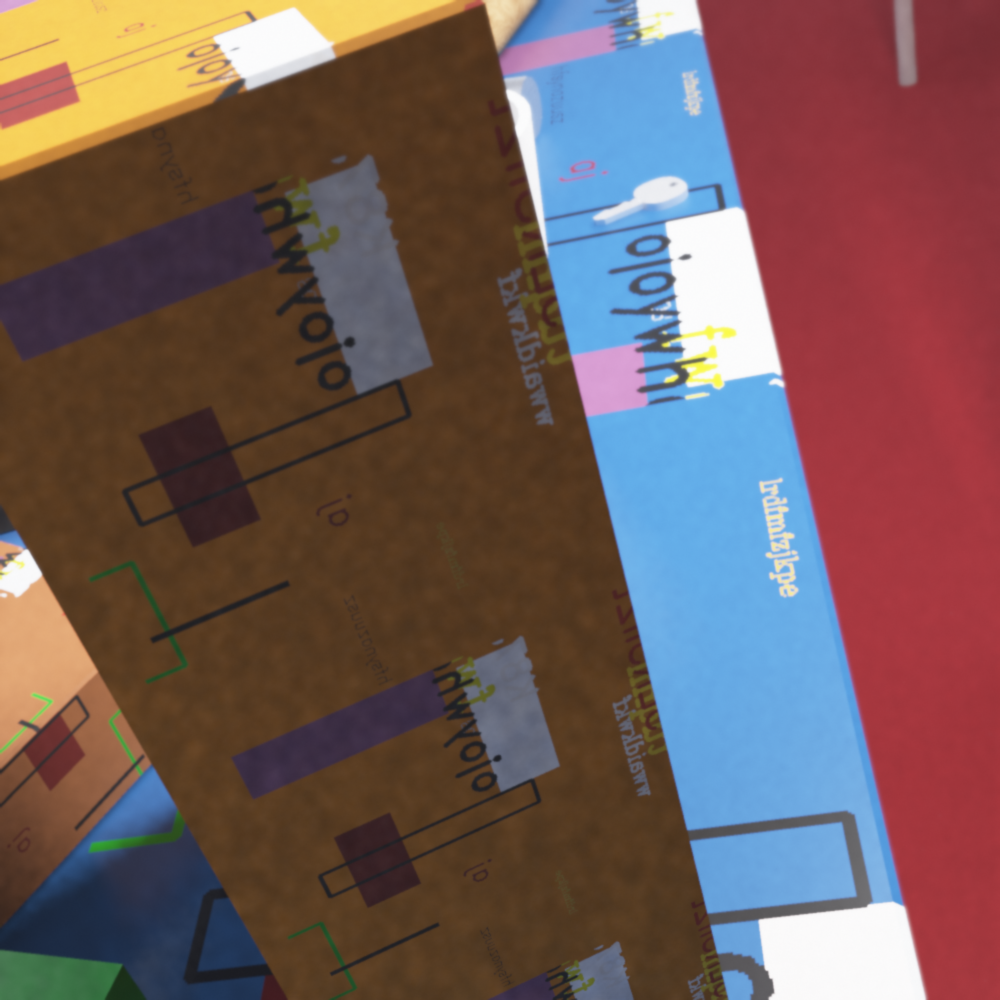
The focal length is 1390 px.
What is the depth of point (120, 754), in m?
0.352
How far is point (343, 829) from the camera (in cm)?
16.1
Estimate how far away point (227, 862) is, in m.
0.157
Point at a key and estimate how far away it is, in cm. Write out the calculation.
Location: (648, 199)
Edge pixels: (595, 216), (686, 185)
Size in pixels = sqrt((686 - 595)^2 + (216 - 185)^2) = 96 px
True size: about 3.8 cm
Depth = focal length * true size / size in pixels = 1390 * 3.8 / 96 = 55.0 cm
